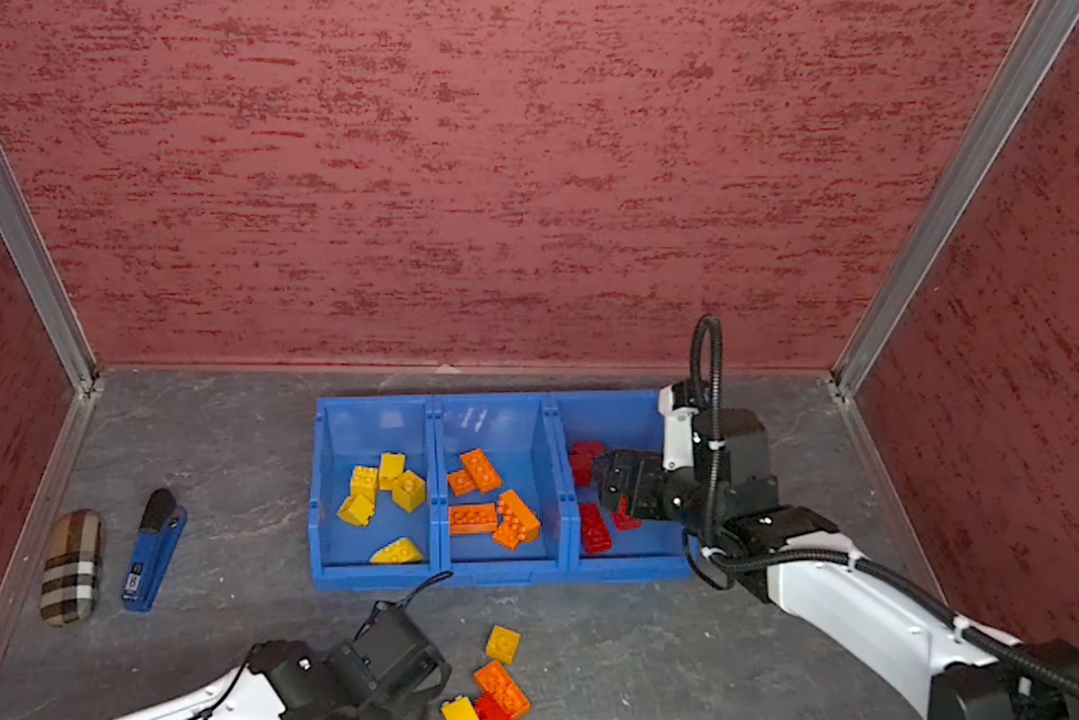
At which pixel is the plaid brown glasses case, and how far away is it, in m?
(74, 545), 1.001 m
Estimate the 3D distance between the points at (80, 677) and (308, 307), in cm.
57.9
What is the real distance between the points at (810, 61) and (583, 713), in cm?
77.3
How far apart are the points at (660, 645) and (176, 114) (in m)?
0.853
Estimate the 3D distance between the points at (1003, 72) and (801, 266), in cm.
30.4
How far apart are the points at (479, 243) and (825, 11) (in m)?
0.462
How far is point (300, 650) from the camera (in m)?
0.612
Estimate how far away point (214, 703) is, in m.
0.539
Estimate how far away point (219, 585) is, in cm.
101.2
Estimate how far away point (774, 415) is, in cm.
119.3
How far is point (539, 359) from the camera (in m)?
1.256
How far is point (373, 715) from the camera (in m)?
0.690
